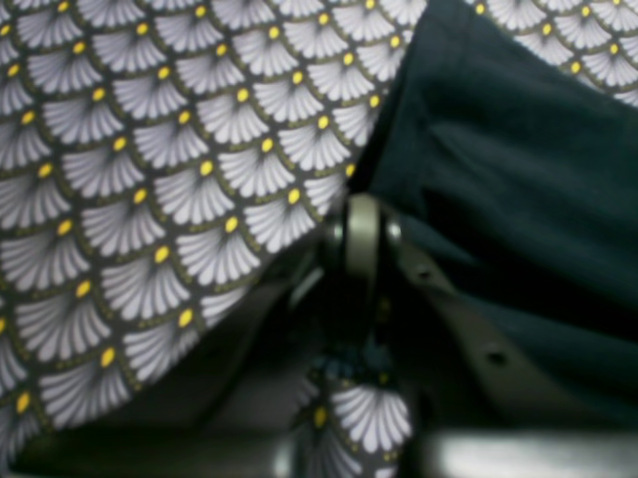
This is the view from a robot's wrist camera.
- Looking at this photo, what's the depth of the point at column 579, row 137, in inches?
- Its depth is about 6.1 in.
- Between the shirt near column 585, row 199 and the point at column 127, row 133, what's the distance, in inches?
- They're about 7.7 in apart.
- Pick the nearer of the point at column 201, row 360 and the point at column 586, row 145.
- The nearer one is the point at column 201, row 360.
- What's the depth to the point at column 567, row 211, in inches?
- It's roughly 5.6 in from the lens.
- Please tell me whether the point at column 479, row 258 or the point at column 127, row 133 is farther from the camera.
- The point at column 127, row 133 sits farther back.
